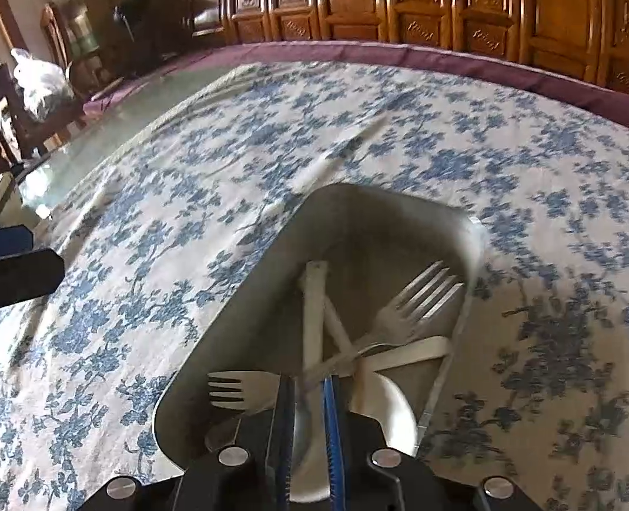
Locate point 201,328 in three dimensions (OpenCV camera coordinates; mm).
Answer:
(-83, 52, 254)

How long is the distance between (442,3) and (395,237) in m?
1.101

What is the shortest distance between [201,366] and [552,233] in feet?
0.964

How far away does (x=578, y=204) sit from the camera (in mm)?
287

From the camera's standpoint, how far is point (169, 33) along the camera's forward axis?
1.488 metres

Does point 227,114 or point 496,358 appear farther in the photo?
point 227,114

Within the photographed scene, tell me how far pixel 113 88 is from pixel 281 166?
53.11 inches

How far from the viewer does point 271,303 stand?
235mm

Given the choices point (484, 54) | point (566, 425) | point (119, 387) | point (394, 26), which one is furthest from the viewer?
point (394, 26)

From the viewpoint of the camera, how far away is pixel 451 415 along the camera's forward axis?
0.185 meters

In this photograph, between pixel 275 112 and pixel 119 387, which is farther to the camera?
pixel 275 112

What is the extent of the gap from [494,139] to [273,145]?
26.2 centimetres

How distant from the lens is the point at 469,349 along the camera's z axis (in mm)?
212

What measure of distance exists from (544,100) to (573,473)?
0.527m

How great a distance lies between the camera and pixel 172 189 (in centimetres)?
39.3

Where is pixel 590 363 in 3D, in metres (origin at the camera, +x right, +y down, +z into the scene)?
(0.189, 0.067, 0.186)

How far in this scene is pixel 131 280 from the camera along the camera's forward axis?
302 millimetres

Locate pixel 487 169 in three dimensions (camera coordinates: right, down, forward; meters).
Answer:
(0.175, -0.092, 0.335)

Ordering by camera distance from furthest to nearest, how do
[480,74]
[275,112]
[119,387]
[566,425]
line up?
1. [480,74]
2. [275,112]
3. [119,387]
4. [566,425]

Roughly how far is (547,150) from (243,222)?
1.161ft

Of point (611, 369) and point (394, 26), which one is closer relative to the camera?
point (611, 369)

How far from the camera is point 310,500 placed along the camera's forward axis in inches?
5.81

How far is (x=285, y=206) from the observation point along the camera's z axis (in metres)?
0.330
